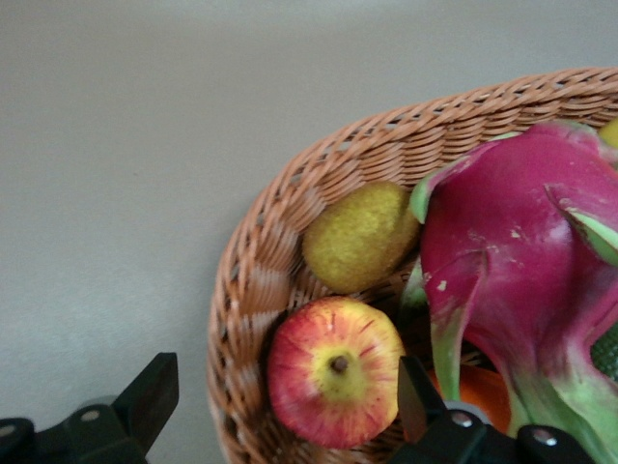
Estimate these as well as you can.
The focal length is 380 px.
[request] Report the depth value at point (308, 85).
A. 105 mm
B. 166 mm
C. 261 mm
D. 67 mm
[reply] C
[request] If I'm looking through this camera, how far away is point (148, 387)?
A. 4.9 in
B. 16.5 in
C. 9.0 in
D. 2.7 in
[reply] A
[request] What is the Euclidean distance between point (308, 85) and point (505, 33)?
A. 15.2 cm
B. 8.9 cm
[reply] A
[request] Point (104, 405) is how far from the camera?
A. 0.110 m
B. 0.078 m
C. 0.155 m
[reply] A
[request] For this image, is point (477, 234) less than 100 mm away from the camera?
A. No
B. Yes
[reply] A
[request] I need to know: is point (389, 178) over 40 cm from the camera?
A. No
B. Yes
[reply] A
